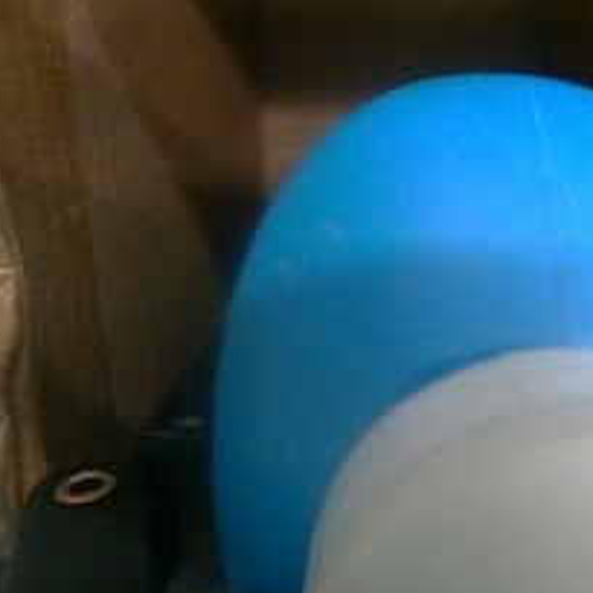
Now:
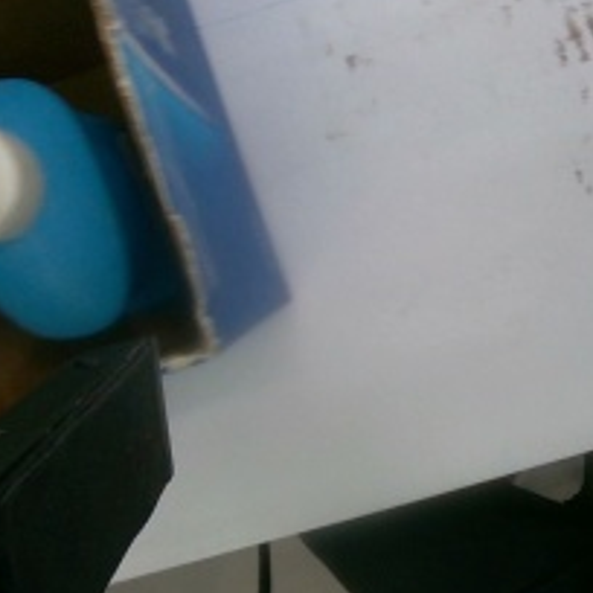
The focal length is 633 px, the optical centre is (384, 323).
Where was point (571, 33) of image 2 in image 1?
out of view
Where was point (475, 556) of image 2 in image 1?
out of view
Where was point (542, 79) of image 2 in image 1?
out of view
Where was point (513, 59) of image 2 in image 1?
out of view
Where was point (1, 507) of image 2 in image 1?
on the gripper
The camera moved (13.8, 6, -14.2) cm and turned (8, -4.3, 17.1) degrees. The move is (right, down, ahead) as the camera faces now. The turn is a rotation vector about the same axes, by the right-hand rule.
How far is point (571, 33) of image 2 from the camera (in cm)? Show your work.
Match in image 1: out of view, so can't triangulate
Depth by eye ≈ 35.0 cm
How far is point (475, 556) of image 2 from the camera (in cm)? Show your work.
Match in image 1: out of view, so can't triangulate
Depth by eye ≈ 48.6 cm
